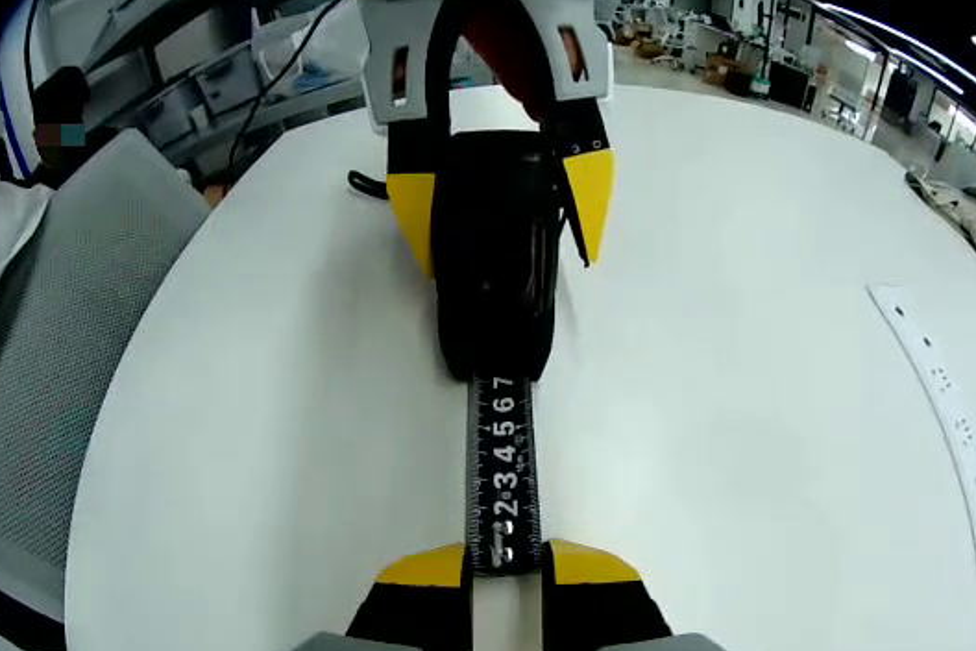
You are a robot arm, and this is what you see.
Input: How wide does the tape measure seen at (501, 459) measure?
Output: I'd estimate 22 millimetres.
Input: depth of the tape measure seen at (501, 459)
Output: I'd estimate 129 millimetres.
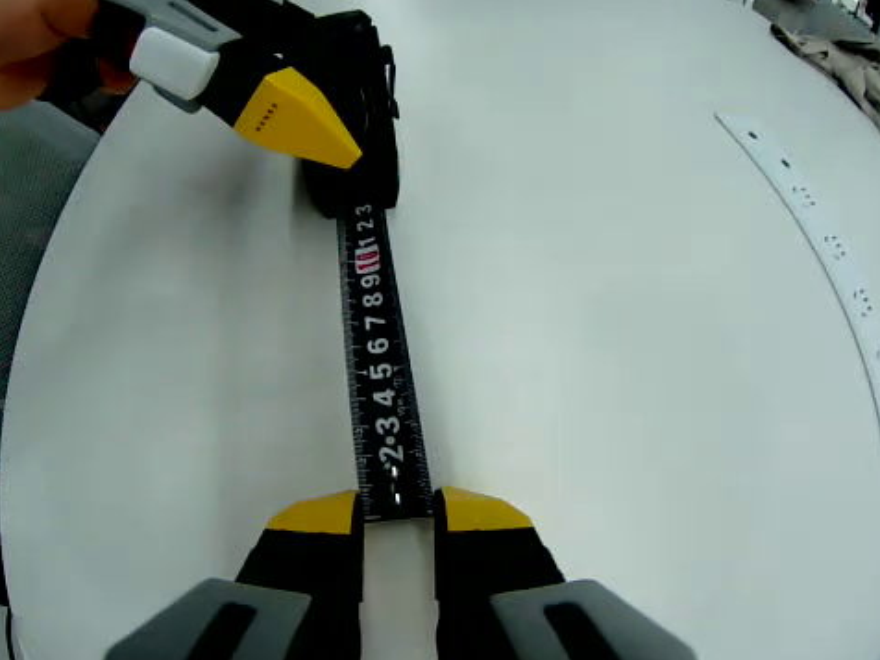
Input: depth of the tape measure seen at (385, 415)
Output: I'd estimate 123 millimetres.
